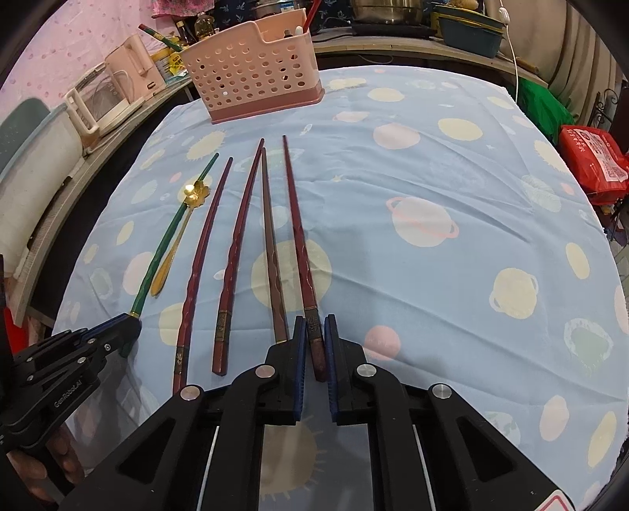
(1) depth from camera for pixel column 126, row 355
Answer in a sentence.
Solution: Pixel column 126, row 355 is at a depth of 14.4 cm.
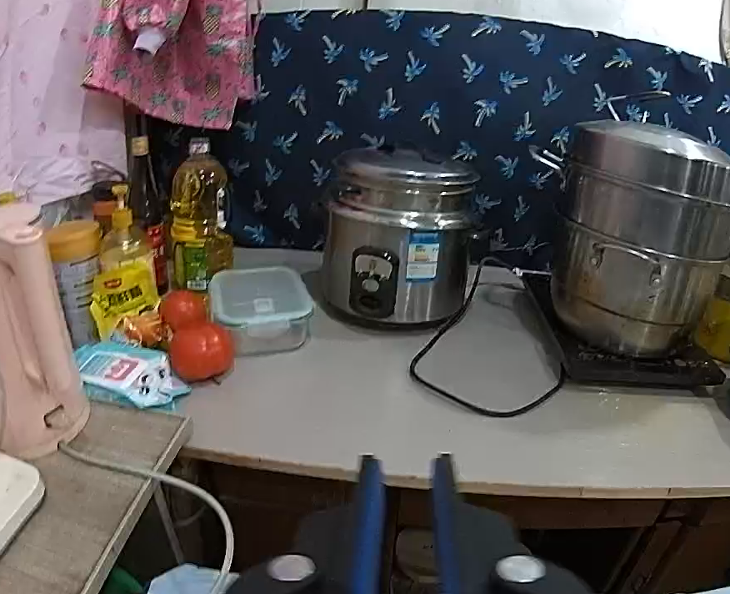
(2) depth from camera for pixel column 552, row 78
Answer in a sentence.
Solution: Pixel column 552, row 78 is at a depth of 86.8 cm.
